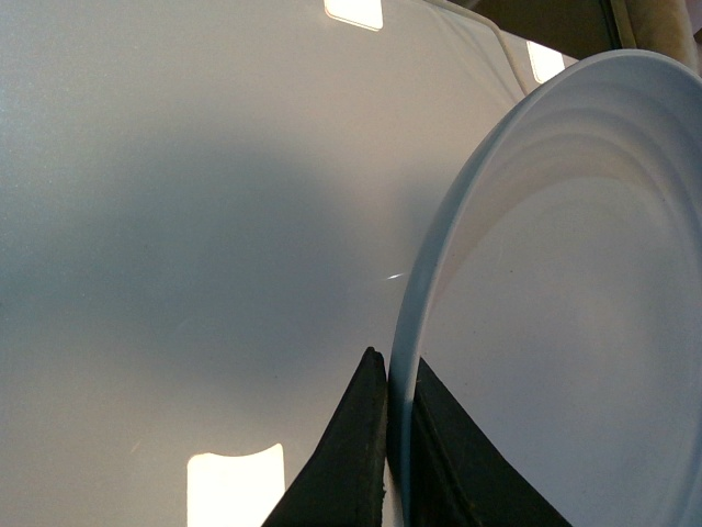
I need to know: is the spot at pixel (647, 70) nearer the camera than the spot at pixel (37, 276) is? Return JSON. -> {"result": true}
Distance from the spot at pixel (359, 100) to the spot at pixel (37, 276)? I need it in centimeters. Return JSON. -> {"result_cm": 30.4}
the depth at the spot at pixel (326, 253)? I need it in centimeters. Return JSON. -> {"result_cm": 36.5}
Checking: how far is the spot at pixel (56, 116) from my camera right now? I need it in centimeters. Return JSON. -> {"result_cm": 29.1}
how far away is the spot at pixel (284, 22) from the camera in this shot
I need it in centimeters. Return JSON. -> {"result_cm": 40.1}
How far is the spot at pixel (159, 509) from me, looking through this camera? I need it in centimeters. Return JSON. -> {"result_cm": 26.6}
